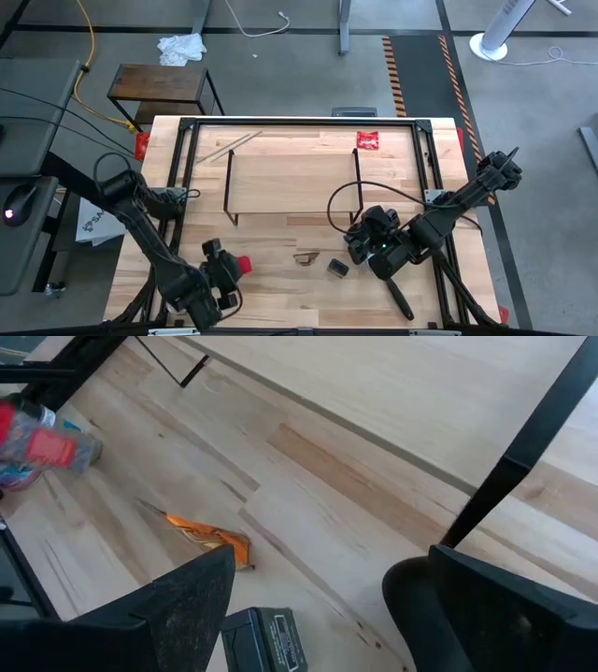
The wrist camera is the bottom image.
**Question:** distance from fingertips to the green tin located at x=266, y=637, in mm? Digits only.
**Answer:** 135

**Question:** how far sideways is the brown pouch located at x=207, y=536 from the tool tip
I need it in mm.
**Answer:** 98 to the left

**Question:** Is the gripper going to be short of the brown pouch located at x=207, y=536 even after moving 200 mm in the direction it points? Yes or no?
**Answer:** No

